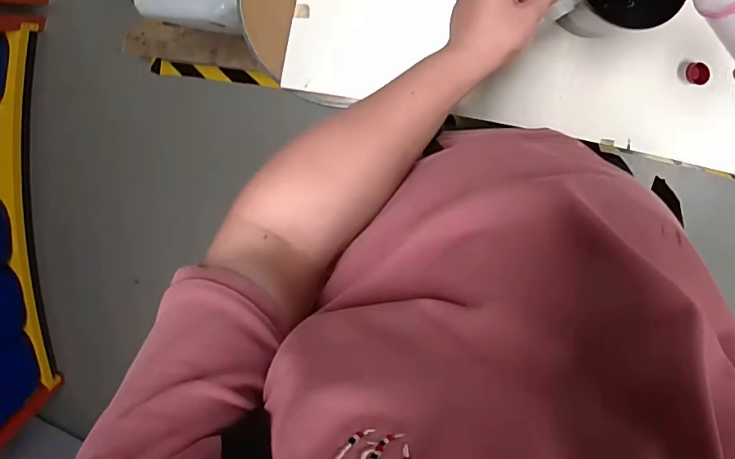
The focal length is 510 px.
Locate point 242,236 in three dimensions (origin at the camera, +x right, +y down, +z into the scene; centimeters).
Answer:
(-7.9, 0.5, 31.0)

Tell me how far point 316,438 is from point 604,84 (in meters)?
0.628

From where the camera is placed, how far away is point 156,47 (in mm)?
1366

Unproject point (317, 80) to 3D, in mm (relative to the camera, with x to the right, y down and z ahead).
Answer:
(-138, -363, 1227)

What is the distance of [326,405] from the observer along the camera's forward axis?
0.608 feet

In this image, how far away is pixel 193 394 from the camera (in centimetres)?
20.8

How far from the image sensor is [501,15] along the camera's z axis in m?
0.397

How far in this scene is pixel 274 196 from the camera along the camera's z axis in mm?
334

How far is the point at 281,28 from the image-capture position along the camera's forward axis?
0.681 meters

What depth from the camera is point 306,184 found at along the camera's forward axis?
13.37 inches

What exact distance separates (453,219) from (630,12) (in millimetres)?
385

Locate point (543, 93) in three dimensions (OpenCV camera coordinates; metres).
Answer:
(0.234, -0.187, 0.641)

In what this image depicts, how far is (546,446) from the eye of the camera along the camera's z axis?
0.175 meters

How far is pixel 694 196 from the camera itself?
1.361 m
